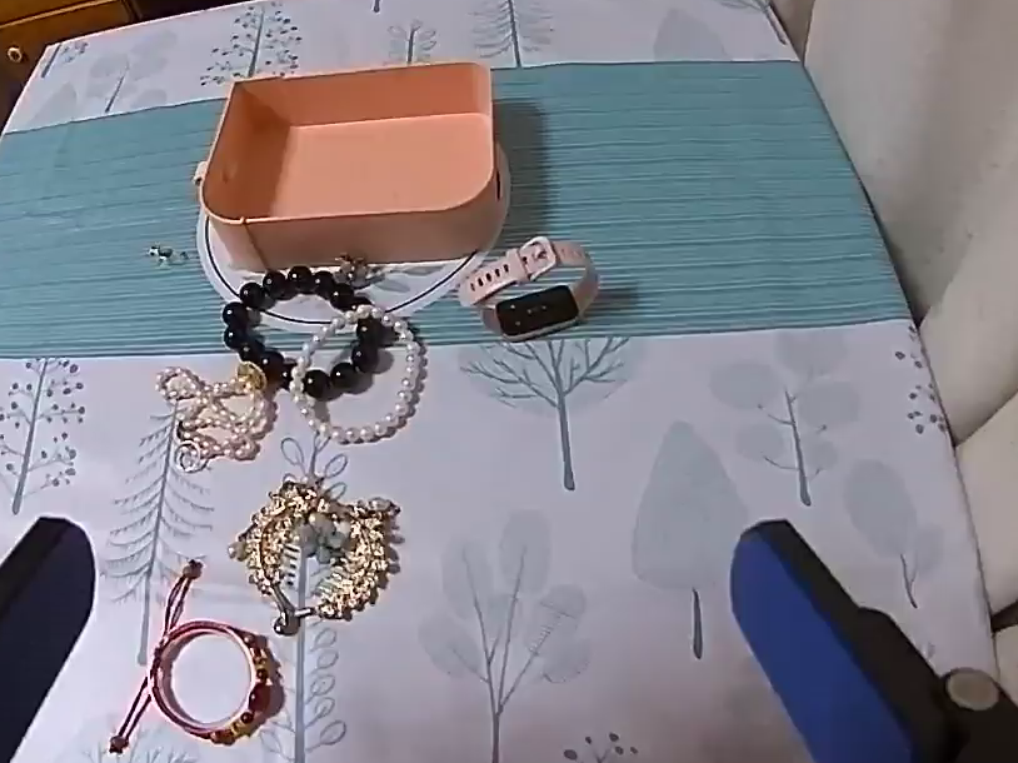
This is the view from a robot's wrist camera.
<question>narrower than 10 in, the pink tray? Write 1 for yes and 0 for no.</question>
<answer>1</answer>
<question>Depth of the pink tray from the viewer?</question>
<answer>19.8 in</answer>
